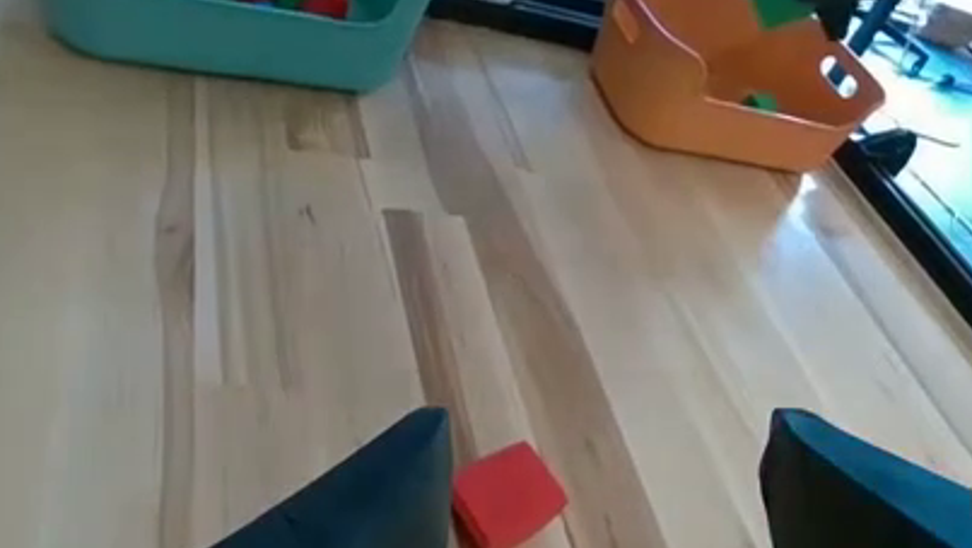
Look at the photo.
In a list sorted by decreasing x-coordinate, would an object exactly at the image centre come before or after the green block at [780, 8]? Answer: After
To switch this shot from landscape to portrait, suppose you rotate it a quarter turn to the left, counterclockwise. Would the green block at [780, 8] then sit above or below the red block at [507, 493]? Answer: Above
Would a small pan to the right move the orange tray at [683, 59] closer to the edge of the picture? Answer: No
